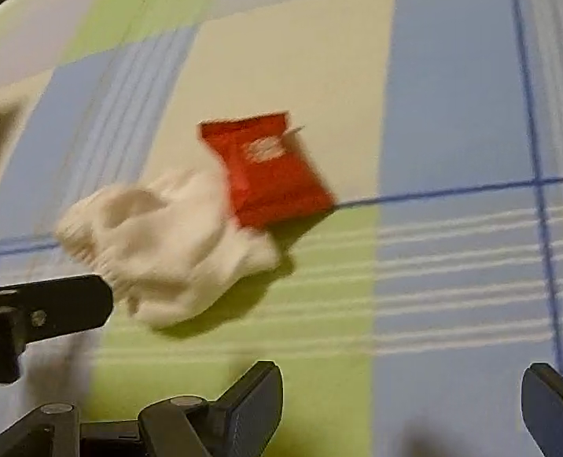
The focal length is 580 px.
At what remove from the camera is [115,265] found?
0.25 m

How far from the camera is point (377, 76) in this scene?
315 mm

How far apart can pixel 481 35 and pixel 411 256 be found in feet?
0.46

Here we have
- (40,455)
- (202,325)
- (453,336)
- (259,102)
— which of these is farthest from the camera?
(259,102)

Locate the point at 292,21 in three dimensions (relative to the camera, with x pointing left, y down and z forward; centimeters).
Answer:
(-0.4, -13.5, 37.0)

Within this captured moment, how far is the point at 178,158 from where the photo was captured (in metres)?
0.34

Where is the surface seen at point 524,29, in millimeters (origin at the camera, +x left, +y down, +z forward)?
(-131, -112, 293)

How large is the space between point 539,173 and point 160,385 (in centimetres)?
20.2

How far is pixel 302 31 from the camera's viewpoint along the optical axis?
1.180 ft

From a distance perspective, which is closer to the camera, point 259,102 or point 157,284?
point 157,284

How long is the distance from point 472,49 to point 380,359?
0.18 metres

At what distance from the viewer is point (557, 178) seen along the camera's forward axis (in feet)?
0.79

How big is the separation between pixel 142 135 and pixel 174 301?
0.473 ft

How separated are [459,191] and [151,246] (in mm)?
141

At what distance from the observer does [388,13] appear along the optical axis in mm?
339

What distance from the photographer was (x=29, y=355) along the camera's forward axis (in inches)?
12.24

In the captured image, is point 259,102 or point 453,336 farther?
point 259,102

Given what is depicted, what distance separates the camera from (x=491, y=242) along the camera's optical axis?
0.788 feet

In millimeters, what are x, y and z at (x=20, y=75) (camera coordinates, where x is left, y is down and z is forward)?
(241, -134, 484)

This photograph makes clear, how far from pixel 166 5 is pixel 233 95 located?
0.15 meters

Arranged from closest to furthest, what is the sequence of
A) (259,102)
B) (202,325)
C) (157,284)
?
(157,284) → (202,325) → (259,102)

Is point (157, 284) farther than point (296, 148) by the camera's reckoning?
No

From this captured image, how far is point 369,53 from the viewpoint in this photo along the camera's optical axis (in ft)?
1.07
